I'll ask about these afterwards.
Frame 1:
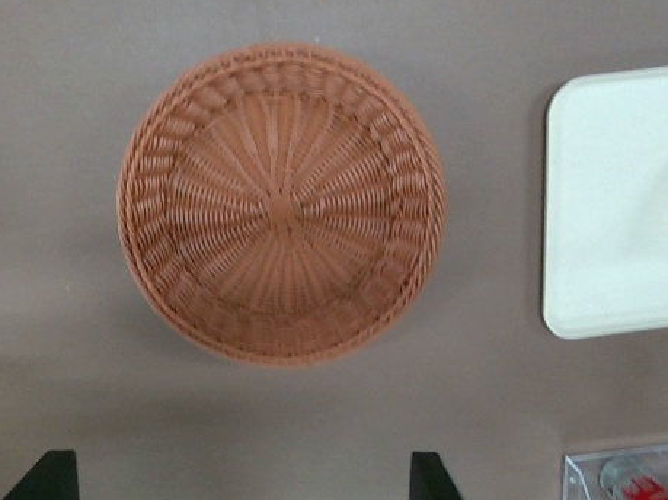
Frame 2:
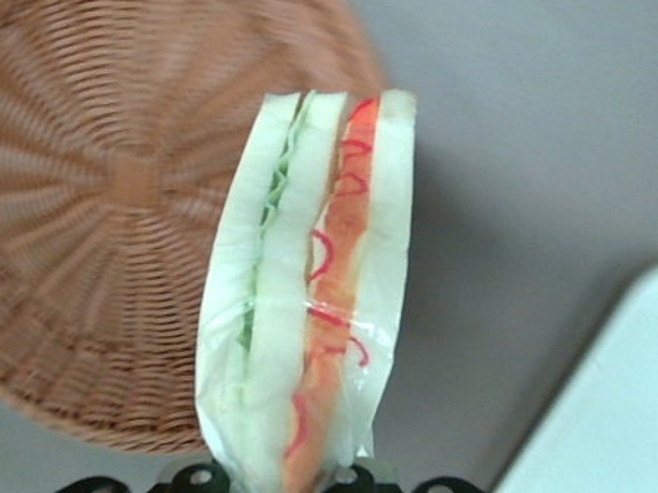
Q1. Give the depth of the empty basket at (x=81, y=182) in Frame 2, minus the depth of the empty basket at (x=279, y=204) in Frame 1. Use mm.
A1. -220 mm.

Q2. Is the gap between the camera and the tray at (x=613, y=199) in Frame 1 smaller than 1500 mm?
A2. Yes.

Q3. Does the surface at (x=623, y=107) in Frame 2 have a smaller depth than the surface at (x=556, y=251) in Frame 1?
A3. Yes.

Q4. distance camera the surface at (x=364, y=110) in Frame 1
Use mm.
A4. 512 mm.

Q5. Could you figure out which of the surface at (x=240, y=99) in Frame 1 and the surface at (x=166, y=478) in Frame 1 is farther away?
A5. The surface at (x=166, y=478) in Frame 1.

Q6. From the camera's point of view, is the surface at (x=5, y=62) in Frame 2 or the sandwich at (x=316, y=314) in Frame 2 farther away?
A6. The surface at (x=5, y=62) in Frame 2.

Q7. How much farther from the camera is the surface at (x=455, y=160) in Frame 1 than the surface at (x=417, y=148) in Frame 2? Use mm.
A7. 267 mm.

